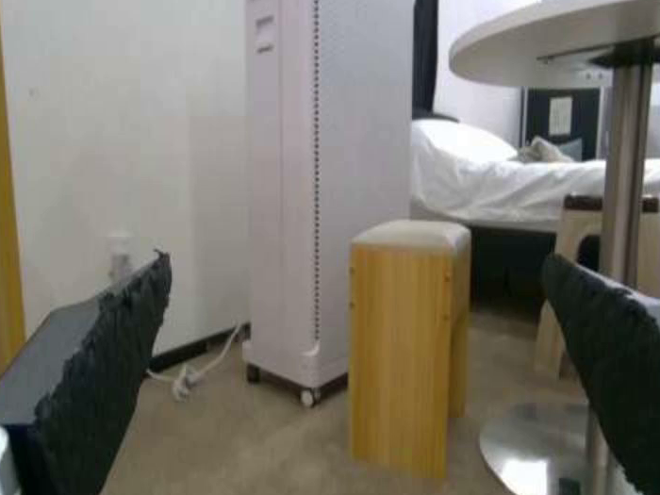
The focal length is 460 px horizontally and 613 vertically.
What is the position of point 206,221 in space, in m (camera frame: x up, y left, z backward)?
(0.074, 0.471, -1.747)

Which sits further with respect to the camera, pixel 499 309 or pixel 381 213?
pixel 499 309

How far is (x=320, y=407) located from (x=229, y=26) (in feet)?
3.692

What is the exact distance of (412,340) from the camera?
1.042 m

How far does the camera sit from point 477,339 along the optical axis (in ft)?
6.439

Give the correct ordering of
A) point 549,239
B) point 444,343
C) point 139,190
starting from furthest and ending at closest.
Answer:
point 549,239
point 139,190
point 444,343

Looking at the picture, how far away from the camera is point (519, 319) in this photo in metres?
2.210

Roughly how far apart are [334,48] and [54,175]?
33.30 inches

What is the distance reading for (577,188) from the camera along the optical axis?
1.925 metres

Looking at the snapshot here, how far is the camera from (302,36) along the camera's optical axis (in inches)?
49.49

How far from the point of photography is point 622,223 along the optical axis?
3.398ft

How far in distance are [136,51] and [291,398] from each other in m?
0.972

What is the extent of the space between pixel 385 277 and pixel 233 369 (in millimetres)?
801

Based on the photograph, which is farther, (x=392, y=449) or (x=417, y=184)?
(x=417, y=184)

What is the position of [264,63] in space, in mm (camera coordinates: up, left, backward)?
(403, 193, -1357)

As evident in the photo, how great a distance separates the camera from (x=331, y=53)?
129.0cm

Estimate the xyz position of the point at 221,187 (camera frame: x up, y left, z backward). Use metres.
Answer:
(0.174, 0.425, -1.784)

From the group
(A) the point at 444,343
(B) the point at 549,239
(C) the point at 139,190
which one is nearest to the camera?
(A) the point at 444,343

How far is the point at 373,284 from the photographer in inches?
42.12

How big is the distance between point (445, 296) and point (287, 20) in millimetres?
725

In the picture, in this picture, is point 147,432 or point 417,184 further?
point 417,184

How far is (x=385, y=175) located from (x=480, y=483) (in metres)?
0.787

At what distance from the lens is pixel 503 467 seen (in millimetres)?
1085
